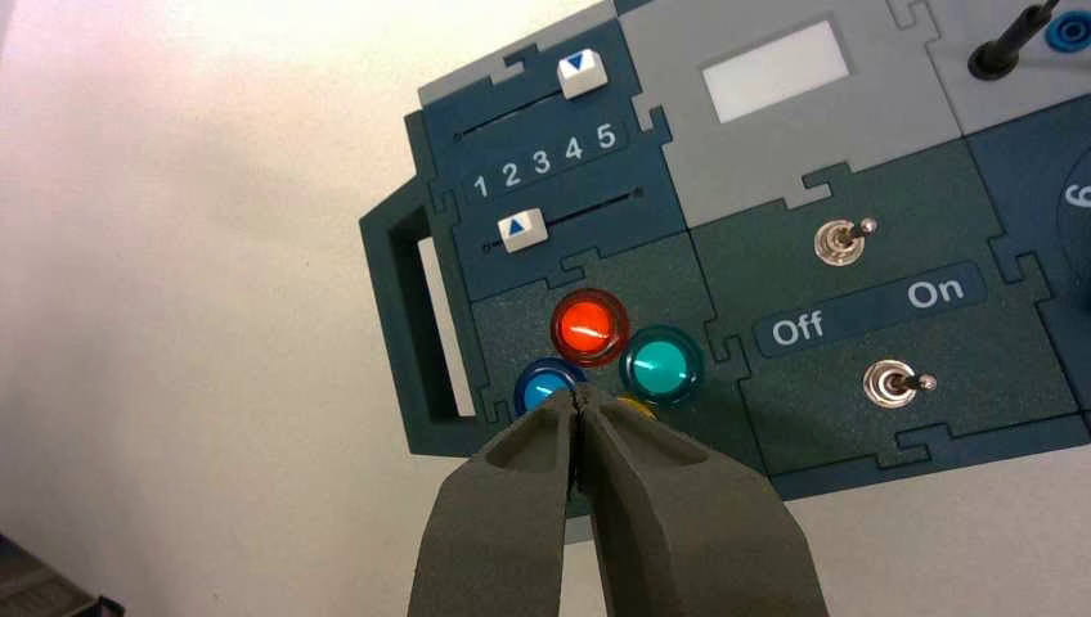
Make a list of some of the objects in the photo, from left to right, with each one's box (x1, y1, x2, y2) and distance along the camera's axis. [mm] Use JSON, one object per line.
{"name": "control panel task board", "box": [360, 0, 1091, 499], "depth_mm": 202}
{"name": "black plastic object", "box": [360, 112, 498, 456], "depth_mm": 262}
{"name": "black plastic object", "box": [967, 0, 1058, 81], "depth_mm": 182}

